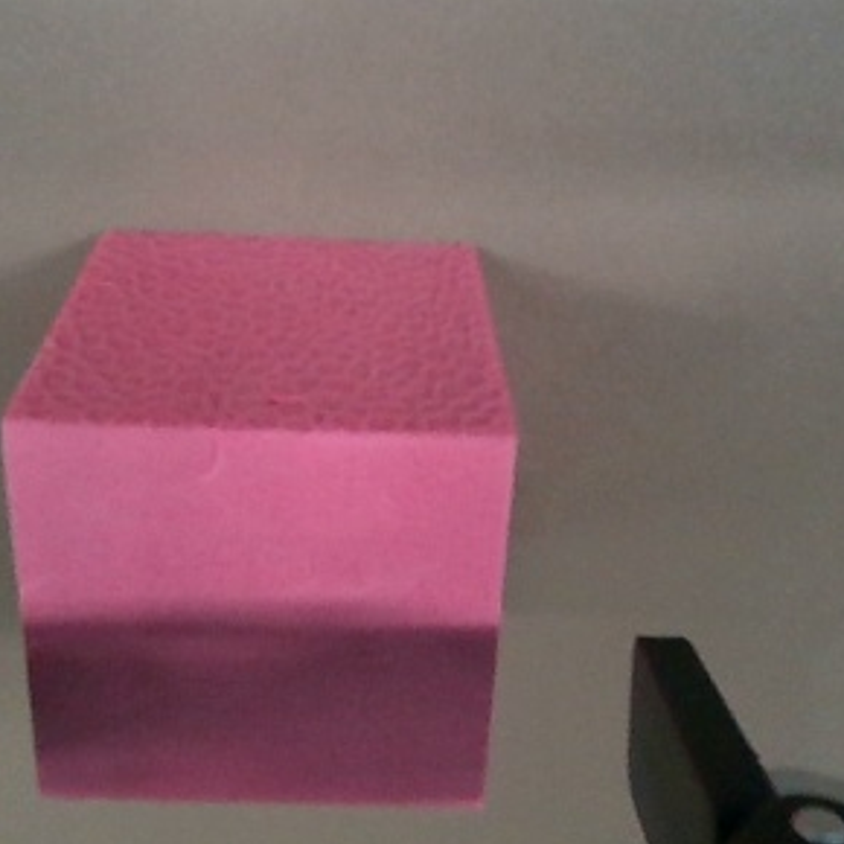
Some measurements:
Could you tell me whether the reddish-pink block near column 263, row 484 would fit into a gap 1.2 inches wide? No
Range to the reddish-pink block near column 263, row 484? 5.0 inches
